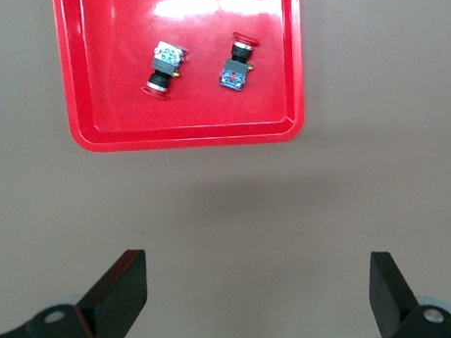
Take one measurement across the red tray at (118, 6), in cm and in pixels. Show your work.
Actual size ≈ 32.7 cm
Edge pixels: (61, 56), (300, 45)
Size in pixels = sqrt((300 - 61)^2 + (56 - 45)^2) = 239 px
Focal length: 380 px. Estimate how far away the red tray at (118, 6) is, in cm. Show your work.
Distance from the camera = focal length * actual size / size in pixels = 380 * 32.7 / 239 = 52.0 cm
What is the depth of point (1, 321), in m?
0.60
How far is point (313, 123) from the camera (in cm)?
58.3
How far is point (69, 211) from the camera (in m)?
0.58
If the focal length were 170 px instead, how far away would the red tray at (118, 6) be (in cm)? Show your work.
Distance from the camera = focal length * actual size / size in pixels = 170 * 32.7 / 239 = 23.3 cm
